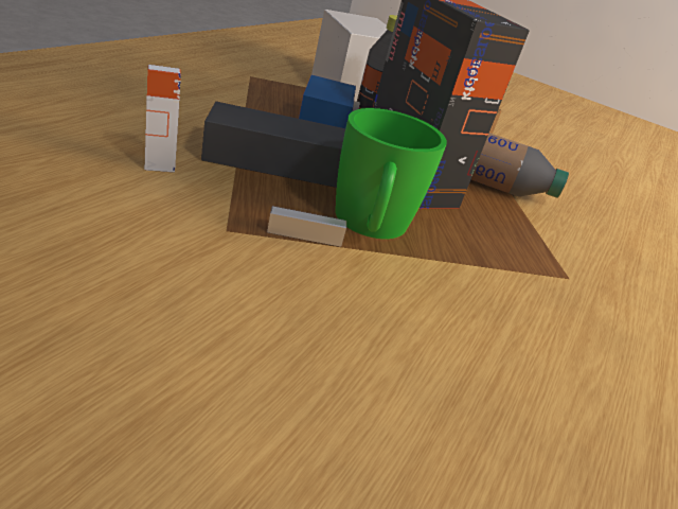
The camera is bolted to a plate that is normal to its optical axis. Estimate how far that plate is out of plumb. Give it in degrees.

~33 deg.

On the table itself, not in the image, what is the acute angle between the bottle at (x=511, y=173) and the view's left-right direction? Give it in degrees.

~20 deg.

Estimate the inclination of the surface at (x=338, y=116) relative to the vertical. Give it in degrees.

~0 deg.

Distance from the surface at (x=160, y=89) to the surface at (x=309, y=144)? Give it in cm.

~13.8 cm.

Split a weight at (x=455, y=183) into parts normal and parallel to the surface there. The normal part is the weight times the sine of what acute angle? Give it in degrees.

~0 deg.

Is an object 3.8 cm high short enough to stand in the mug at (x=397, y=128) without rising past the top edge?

Yes.

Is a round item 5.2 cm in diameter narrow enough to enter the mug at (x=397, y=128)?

Yes.

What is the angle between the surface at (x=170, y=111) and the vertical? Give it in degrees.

~0 deg.

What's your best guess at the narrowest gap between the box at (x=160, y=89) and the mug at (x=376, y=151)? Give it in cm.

~13.9 cm.

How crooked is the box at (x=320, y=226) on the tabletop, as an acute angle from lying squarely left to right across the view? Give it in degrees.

~0 deg.

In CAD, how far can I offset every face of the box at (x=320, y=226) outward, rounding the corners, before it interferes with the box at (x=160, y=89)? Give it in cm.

~10.9 cm.

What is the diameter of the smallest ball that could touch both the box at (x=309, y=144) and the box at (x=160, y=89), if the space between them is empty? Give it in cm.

~2.8 cm.

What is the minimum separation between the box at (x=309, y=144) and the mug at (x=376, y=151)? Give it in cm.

~1.5 cm.

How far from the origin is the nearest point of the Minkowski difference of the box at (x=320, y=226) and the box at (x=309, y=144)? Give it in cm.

~9.2 cm.

